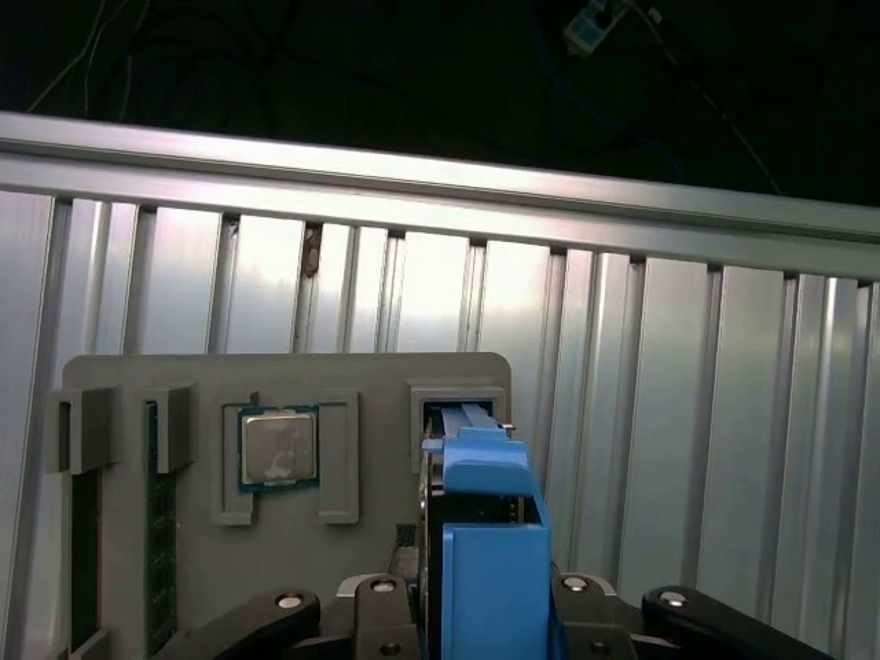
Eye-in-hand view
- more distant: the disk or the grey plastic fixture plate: The grey plastic fixture plate.
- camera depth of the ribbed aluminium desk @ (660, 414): 268 millimetres.
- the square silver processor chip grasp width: 32 millimetres.
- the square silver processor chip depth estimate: 243 millimetres.
